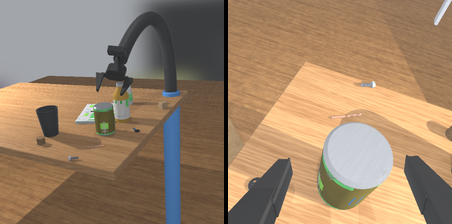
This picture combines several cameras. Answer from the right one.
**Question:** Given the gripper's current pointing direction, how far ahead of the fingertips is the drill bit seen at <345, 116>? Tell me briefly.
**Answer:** 20.2 centimetres in the pointing direction.

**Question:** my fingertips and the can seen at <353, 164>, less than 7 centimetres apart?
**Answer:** yes

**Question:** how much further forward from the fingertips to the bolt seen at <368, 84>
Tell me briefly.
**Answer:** 28.1 centimetres along the approach axis.

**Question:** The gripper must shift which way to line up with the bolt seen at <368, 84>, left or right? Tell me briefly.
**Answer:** Confirmed: right.

